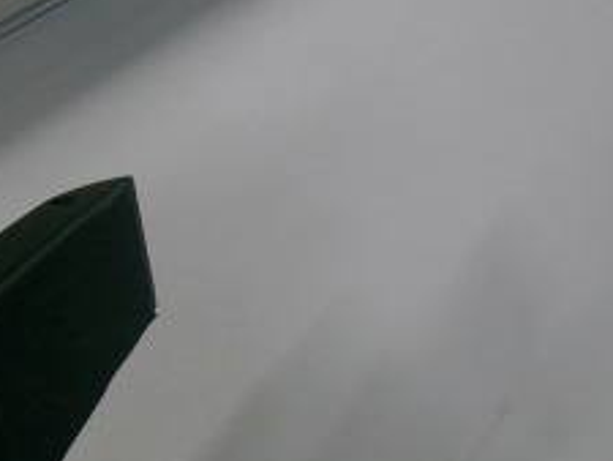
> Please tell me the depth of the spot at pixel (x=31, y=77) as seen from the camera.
0.198 m
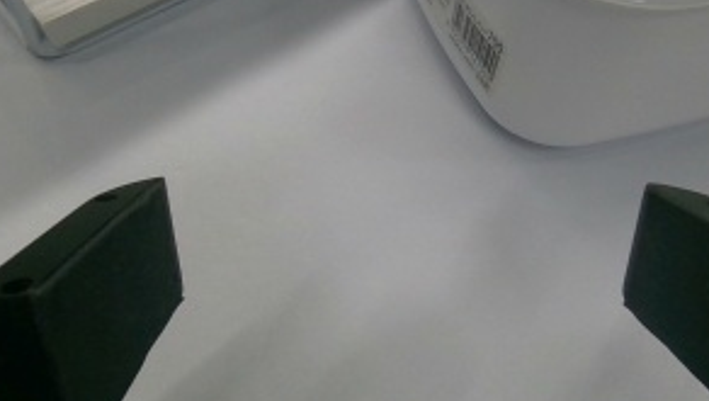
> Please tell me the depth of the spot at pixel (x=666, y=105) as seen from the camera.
0.148 m
